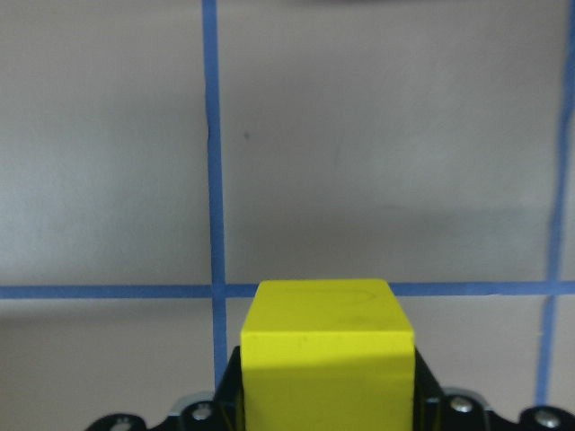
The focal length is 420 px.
What's the camera's distance to the surface at (429, 235) (inches)? Number only.
11.8

What's the camera's distance to the surface at (547, 262) (inches)? Number only.
11.8

What's the camera's distance to the surface at (398, 181) (inches)? Number only.
11.7

What's the camera's distance to the surface at (8, 386) (inches)? Number only.
12.7

What's the camera's distance to the surface at (36, 292) (inches)? Number only.
12.3

What's the camera's distance to the surface at (321, 103) (inches)? Number only.
11.5

does the camera sit more than 6in from the surface at (555, 105)
Reply YES or NO.
YES

Measure the straight-line distance from the surface at (555, 105) to the surface at (429, 235). Give it in inches. Number only.
4.9

